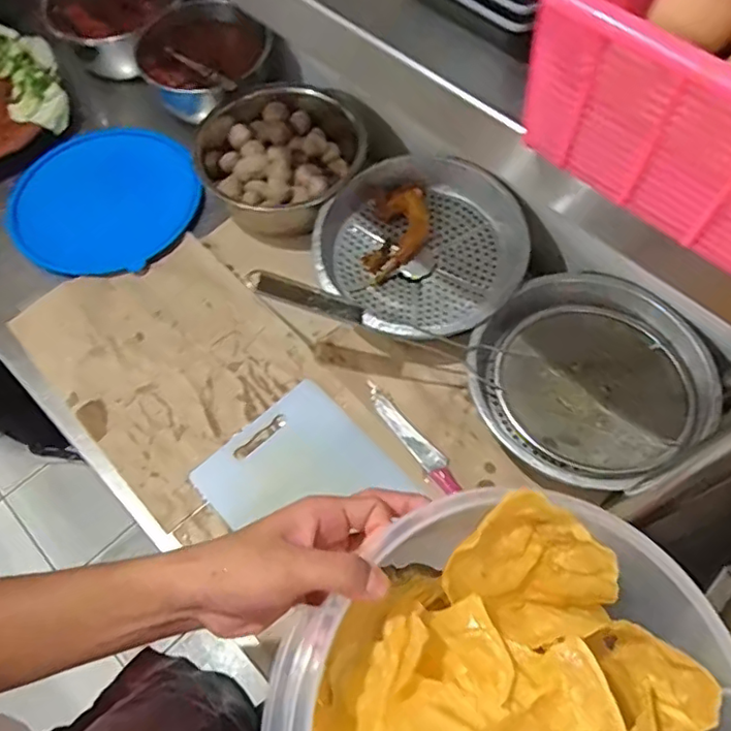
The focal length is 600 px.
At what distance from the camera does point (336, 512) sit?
1.223 ft

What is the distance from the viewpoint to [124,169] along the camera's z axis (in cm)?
101.5

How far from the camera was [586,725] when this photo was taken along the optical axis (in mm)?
337

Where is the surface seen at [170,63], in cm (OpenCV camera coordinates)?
(-29.6, -45.8, 90.1)

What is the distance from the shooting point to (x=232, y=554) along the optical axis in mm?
342

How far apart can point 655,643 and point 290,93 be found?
80.6cm

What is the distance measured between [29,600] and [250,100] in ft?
2.45

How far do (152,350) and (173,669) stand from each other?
1.370 ft

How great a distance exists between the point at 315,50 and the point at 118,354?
60.5 cm

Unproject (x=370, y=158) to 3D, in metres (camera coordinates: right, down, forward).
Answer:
(0.005, -0.277, 0.812)

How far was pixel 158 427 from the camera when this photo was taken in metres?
0.72

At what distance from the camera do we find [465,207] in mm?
820

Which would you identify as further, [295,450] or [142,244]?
[142,244]

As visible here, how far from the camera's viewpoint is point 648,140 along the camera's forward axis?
29.6cm

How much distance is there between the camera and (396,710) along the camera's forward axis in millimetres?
319

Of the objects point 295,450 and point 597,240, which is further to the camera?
point 597,240

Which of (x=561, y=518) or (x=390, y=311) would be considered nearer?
(x=561, y=518)

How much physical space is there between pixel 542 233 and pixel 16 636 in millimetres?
676

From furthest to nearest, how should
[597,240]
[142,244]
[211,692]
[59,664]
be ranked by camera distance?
1. [142,244]
2. [597,240]
3. [211,692]
4. [59,664]

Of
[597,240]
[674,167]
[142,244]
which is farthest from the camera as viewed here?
[142,244]

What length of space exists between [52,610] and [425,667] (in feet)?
0.75

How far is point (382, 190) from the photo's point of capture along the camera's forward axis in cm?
81.3

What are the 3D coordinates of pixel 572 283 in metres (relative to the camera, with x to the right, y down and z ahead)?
(0.248, -0.099, 0.746)
